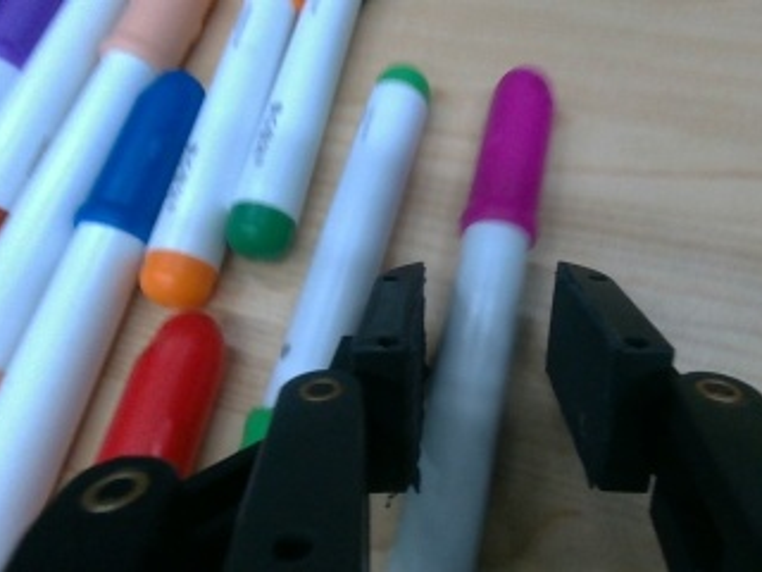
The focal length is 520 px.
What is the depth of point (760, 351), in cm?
11.2
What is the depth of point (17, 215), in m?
0.113
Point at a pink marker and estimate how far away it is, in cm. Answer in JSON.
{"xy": [444, 511], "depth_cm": 9.0}
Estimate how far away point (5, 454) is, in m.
0.093
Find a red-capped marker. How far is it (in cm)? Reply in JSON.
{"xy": [172, 387], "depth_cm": 9.7}
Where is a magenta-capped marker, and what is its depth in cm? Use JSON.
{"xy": [520, 117], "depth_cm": 12.5}
